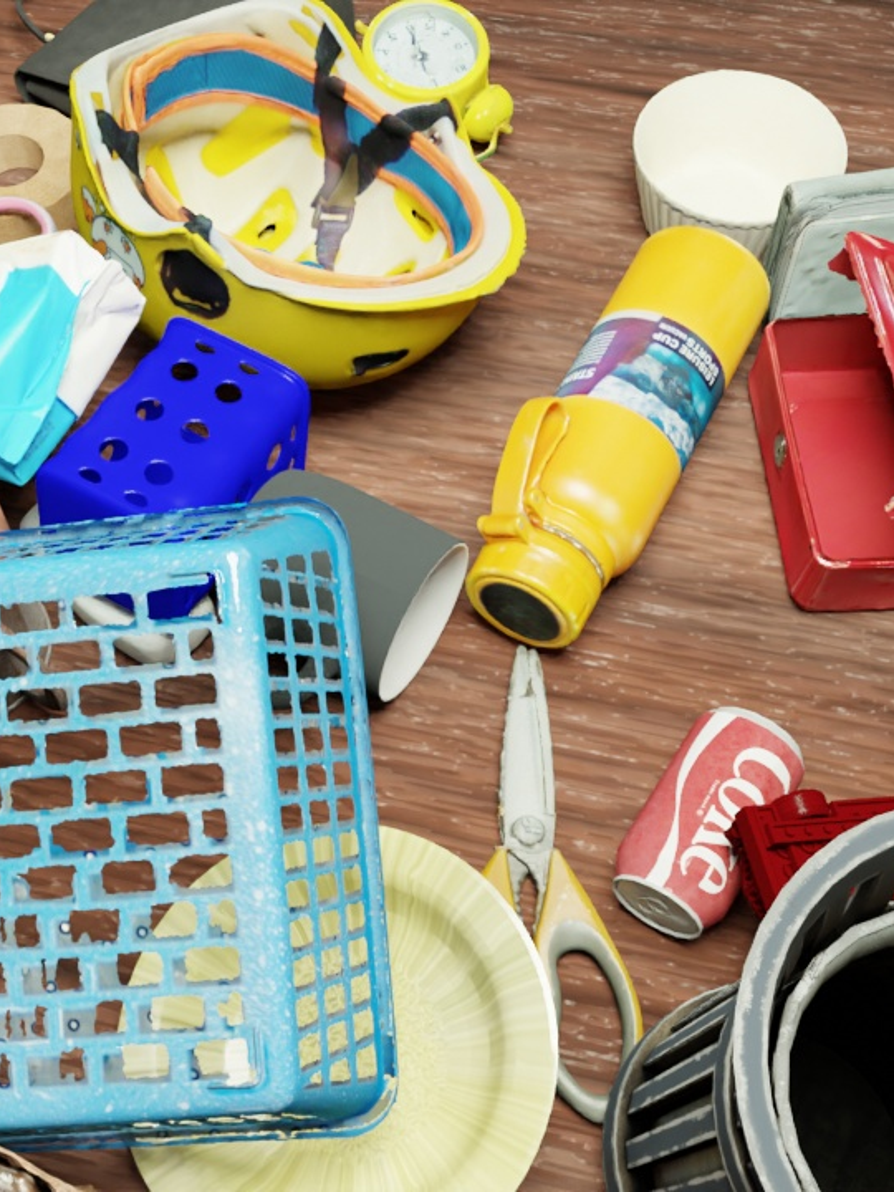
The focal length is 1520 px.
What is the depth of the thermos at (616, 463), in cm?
76.7
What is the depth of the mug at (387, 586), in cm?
71.9
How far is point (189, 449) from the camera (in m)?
0.687
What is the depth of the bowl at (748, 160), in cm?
85.7
